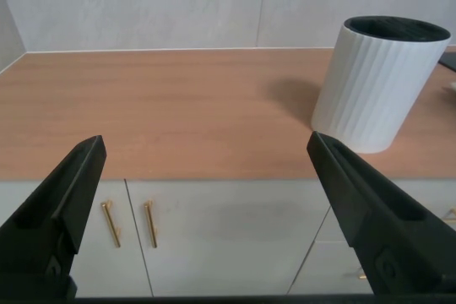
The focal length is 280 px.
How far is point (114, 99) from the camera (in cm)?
66.5
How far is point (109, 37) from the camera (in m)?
0.908
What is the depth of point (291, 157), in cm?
49.0
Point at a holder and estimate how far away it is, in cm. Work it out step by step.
Location: (378, 84)
Opposite edges: (332, 55), (415, 98)
Size in the image = sqrt((415 - 332)^2 + (98 - 55)^2) = 93 px
Actual size: about 14.4 cm
Distance from the camera = focal length * actual size / size in the image = 280 * 14.4 / 93 = 43.4 cm
